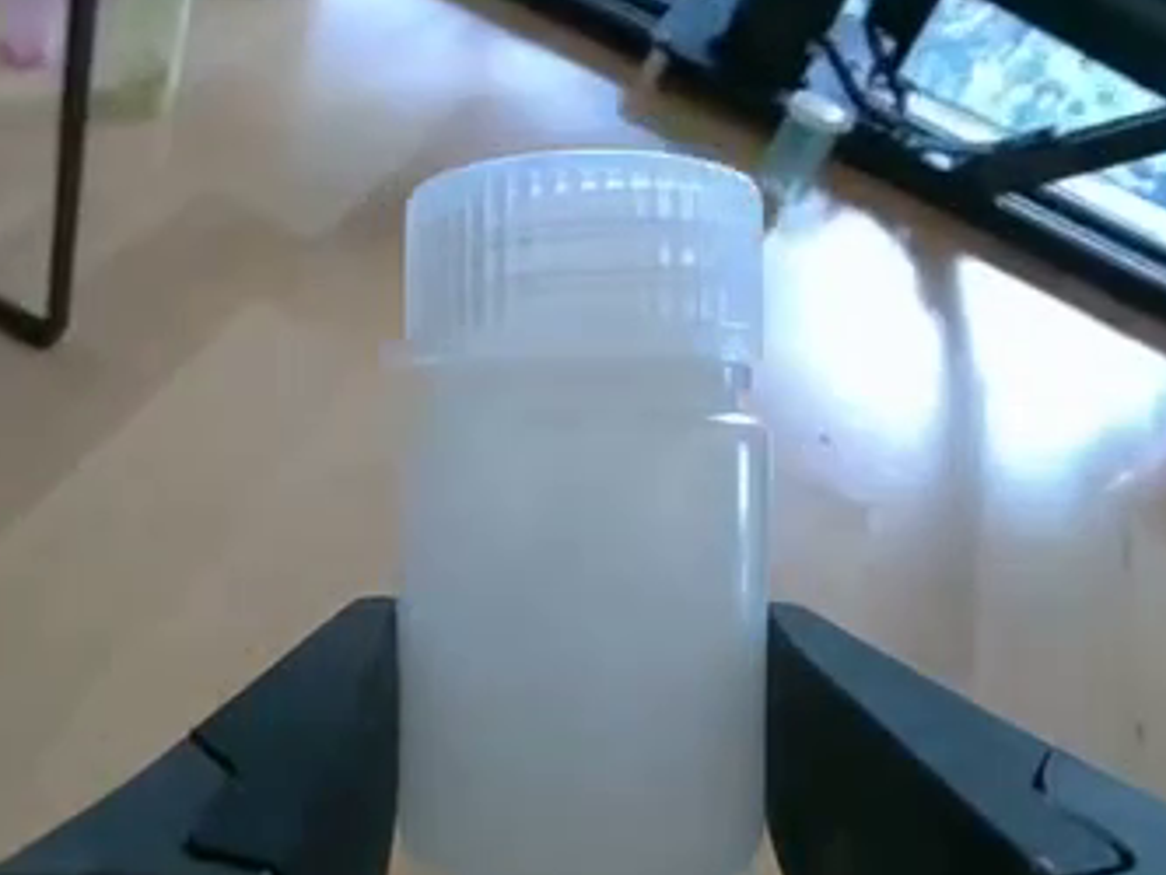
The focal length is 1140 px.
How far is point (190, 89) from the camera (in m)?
0.49
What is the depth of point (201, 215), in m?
0.43
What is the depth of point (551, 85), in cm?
61.0
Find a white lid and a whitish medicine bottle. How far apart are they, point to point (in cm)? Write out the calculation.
White lid: at (583, 250), depth ~ 8.8 cm
Whitish medicine bottle: at (583, 488), depth ~ 8.8 cm
Offset in the image plane ~ 1.9 cm
Depth offset = 8.8 - 8.8 = 0.0 cm
Distance = sqrt(offset in the image plane**2 + depth offset**2) = sqrt(1.9**2 + 0.0**2) = 1.9 cm
